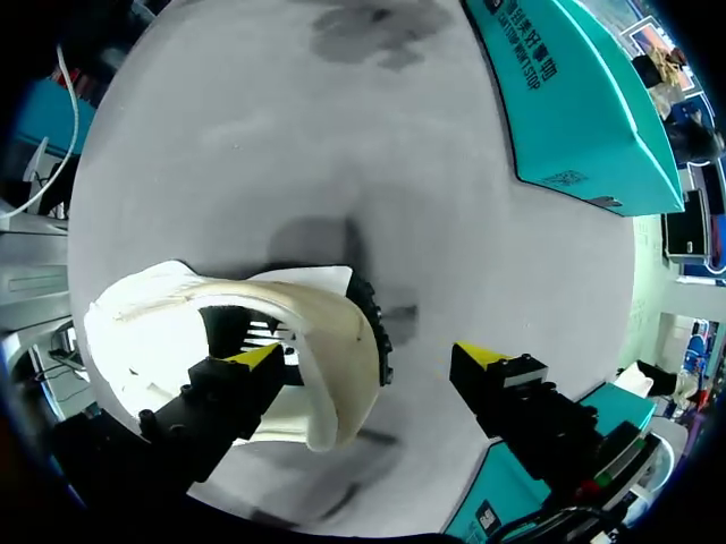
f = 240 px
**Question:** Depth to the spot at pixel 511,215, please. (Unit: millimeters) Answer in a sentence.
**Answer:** In camera coordinates, the spot at pixel 511,215 has a depth of 196 millimeters.

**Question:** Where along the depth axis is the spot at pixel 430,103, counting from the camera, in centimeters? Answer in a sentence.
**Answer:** Relative to the camera, the spot at pixel 430,103 sits at a depth of 18.7 centimeters.

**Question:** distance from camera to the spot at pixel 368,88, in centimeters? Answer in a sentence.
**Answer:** The estimated depth of the spot at pixel 368,88 from the camera is 18.0 centimeters.

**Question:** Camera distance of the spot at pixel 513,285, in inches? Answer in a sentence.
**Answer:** The depth of the spot at pixel 513,285 is 7.8 inches.

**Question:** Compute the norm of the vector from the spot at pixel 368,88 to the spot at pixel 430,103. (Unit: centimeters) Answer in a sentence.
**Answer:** The distance from the spot at pixel 368,88 to the spot at pixel 430,103 is 6.0 centimeters.

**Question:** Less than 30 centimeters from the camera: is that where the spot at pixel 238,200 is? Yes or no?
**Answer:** yes

